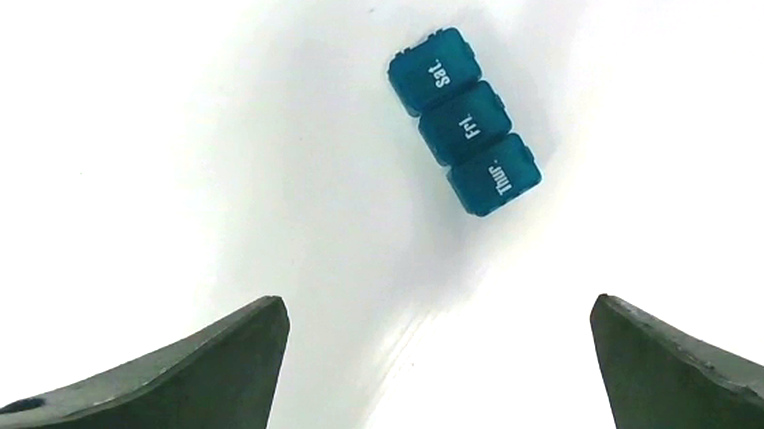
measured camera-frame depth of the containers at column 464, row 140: 25 cm.
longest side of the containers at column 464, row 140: 8 cm.
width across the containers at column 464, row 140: 4 cm.
